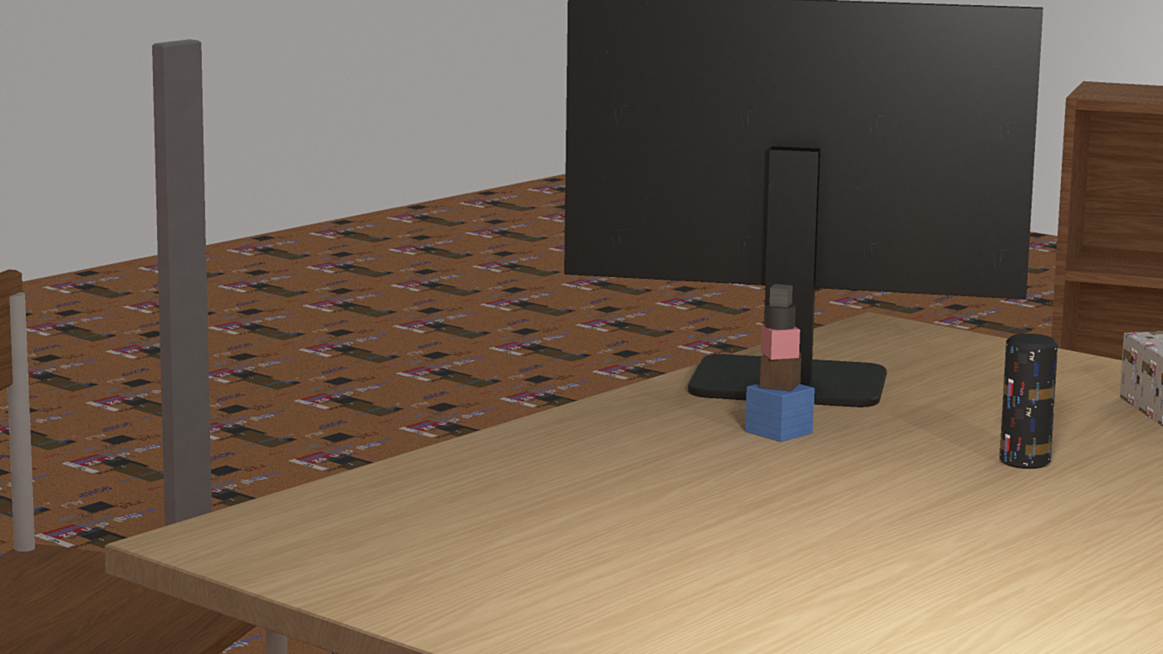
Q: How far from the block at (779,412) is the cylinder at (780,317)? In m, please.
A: ~0.10 meters
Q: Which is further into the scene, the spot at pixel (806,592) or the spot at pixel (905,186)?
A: the spot at pixel (905,186)
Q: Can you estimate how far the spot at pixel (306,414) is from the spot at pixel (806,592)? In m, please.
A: ~3.67 meters
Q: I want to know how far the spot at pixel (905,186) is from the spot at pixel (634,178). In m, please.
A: ~0.31 meters
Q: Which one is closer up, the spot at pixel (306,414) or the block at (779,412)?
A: the block at (779,412)
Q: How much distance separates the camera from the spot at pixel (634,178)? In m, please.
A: ~2.88 meters
